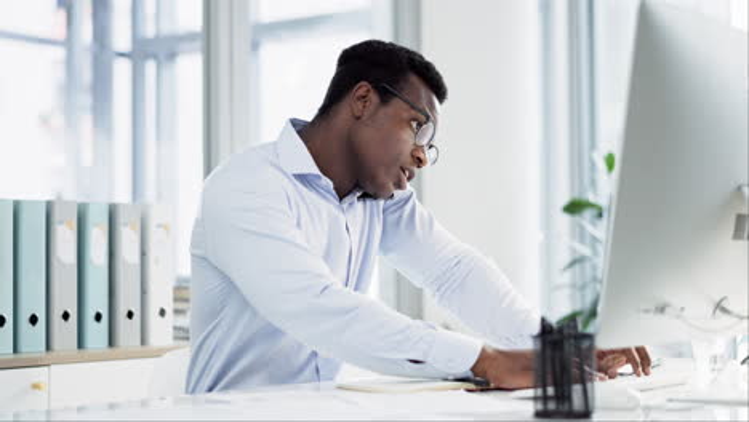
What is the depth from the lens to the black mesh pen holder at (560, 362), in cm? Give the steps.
Edge pixels: (571, 317), (570, 419)
Real span parallel to the image plane ≈ 15.0 cm
Span in the image = √((571 - 570)² + (419 - 317)²) = 102 px
Focal length ≈ 1700 px
Depth = focal length × real span / span in the image = 1700 × 15.0 / 102 = 250.0 cm
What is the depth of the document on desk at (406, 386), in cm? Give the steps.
Edge pixels: (335, 386), (476, 386)
Real span parallel to the image plane ≈ 23.7 cm
Span in the image = 476 - 335 = 141 px
Depth = focal length × real span / span in the image = 1700 × 23.7 / 141 = 285.7 cm
